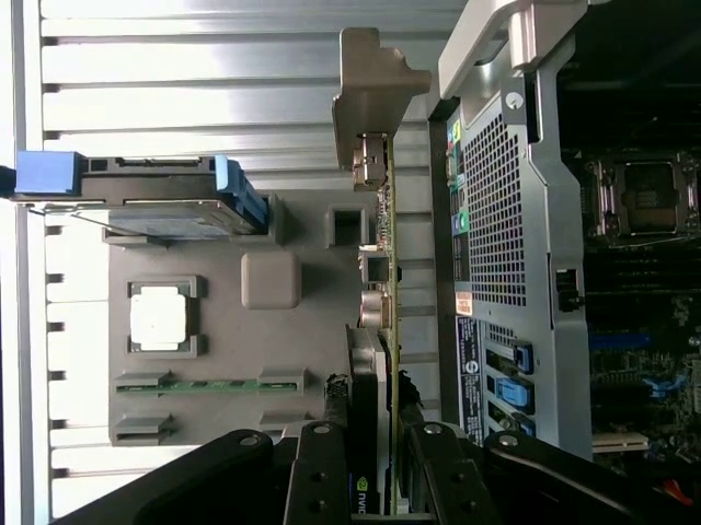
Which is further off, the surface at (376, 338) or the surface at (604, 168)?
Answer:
the surface at (604, 168)
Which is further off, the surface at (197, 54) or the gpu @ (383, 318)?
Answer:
the surface at (197, 54)
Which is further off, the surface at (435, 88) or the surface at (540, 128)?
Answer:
the surface at (435, 88)
